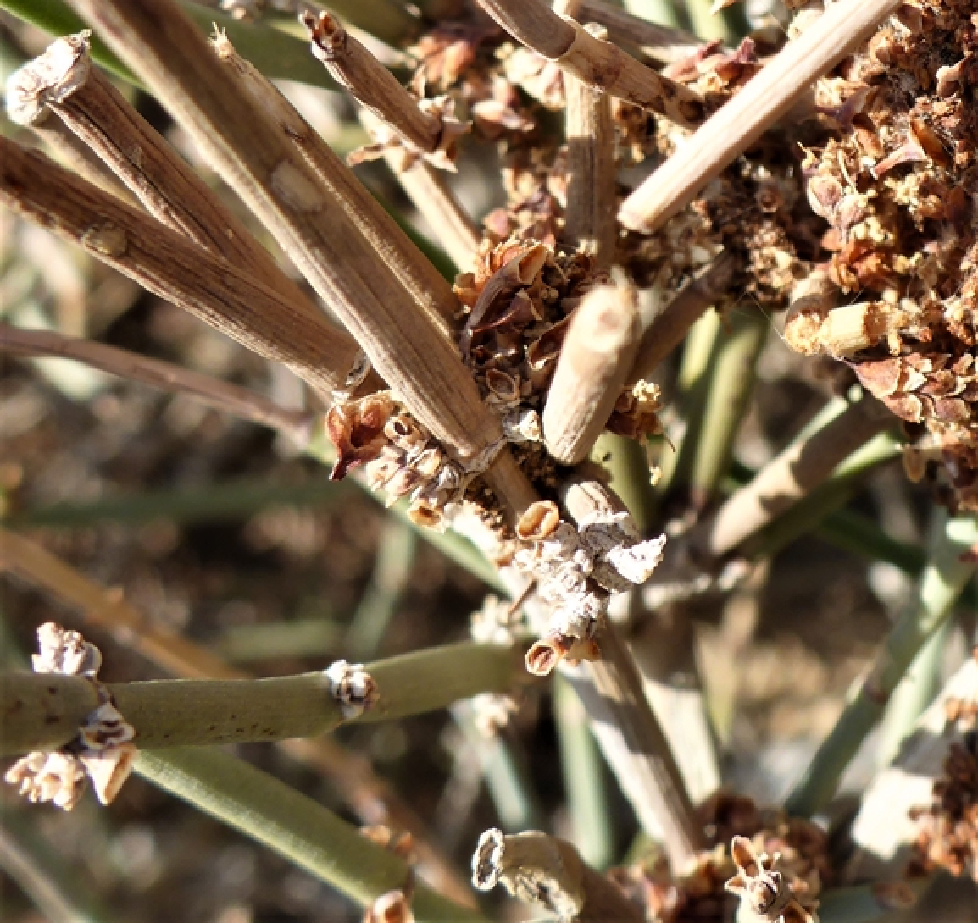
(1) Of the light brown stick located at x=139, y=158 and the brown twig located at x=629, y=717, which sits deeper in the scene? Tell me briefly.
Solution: Looks like the brown twig.
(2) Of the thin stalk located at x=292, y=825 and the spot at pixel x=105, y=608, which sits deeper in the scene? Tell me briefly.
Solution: Looks like the spot at pixel x=105, y=608.
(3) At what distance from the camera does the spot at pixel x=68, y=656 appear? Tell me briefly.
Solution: The camera is 8.5 cm from the spot at pixel x=68, y=656.
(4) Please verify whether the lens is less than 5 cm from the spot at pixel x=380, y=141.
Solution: Nope
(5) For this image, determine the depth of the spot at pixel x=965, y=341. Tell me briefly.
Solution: About 9.1 cm.
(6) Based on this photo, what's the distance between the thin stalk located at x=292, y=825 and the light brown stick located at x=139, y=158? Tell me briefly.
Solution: Around 4.2 cm.
